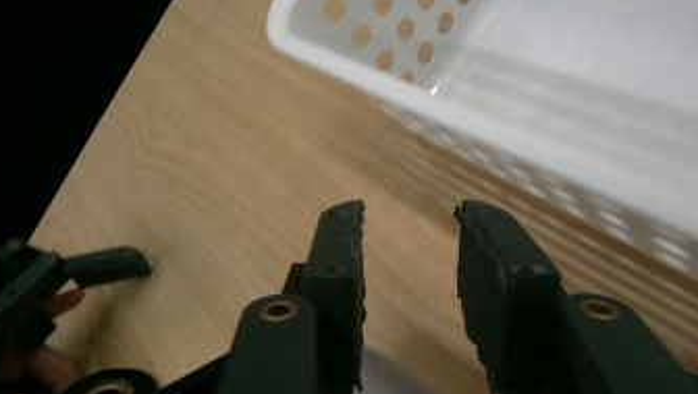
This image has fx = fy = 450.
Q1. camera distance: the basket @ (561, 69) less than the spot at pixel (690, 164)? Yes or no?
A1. No.

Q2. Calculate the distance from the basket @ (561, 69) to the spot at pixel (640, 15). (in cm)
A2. 3.0

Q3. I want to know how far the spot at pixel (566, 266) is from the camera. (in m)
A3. 0.139

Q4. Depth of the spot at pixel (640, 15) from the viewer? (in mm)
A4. 151

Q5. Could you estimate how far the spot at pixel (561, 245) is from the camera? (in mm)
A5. 142

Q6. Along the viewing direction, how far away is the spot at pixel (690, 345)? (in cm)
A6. 11.4

